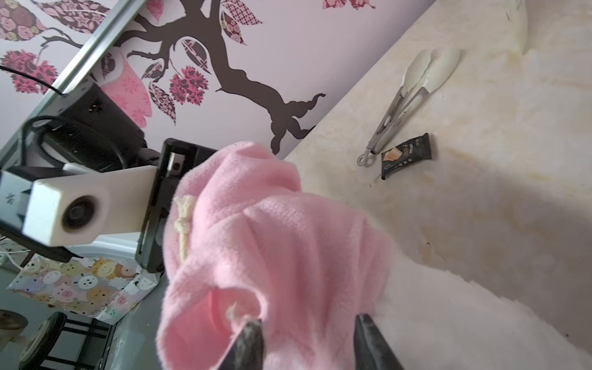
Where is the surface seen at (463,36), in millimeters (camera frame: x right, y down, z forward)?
(324, -269, 502)

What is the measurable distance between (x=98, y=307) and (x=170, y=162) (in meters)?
0.79

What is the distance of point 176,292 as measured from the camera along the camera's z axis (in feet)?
0.37

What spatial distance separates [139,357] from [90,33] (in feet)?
2.14

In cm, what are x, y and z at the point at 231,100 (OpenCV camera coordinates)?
(-15.9, -19.8, 68.0)

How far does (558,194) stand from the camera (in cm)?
27.1

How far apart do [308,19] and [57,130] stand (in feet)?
1.90

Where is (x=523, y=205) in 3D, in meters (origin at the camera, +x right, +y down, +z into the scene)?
(0.248, 0.021, 0.287)

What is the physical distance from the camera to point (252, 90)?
682 millimetres

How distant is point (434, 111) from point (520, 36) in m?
0.15

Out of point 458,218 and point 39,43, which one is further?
point 39,43

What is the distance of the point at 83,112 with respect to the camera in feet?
0.75

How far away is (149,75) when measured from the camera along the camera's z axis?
2.000 ft

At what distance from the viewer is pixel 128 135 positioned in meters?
0.26

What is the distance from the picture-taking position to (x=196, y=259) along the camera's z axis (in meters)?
0.12

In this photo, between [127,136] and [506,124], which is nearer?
[127,136]

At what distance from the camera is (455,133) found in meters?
0.40

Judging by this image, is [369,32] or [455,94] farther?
[369,32]

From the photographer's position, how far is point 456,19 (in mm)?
544

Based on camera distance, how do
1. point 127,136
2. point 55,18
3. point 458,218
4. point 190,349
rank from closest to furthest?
point 190,349 < point 127,136 < point 458,218 < point 55,18

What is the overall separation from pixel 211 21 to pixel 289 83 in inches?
8.59

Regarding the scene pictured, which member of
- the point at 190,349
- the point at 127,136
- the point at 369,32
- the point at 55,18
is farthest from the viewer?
the point at 369,32

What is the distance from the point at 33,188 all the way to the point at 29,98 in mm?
610
